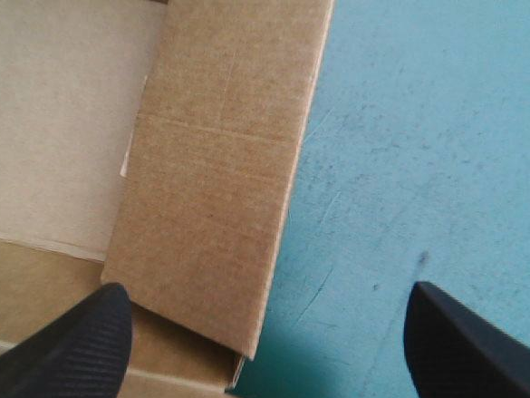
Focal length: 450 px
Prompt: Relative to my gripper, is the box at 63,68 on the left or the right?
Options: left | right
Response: left

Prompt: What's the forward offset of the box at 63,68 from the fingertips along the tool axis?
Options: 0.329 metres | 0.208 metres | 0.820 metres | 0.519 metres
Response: 0.208 metres

